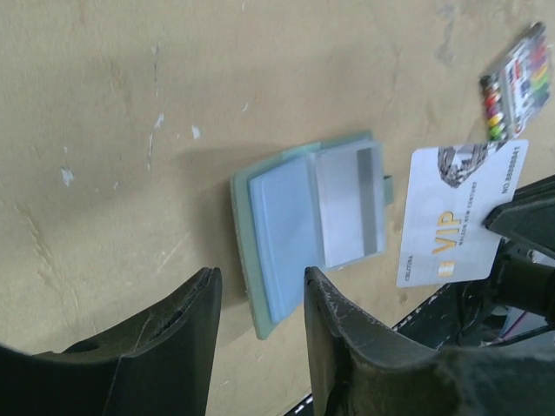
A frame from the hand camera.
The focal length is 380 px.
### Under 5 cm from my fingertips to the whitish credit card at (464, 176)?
No

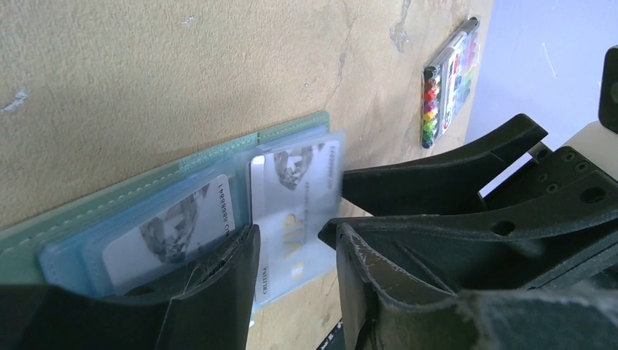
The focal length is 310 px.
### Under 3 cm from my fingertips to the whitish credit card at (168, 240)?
No

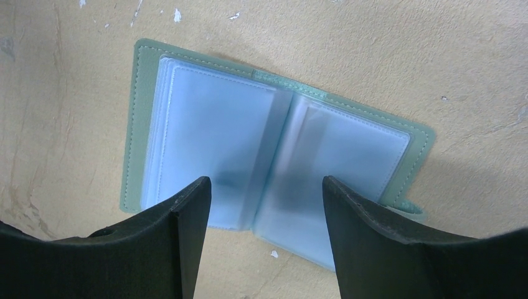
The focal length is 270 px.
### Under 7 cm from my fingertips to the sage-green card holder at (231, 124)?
Yes

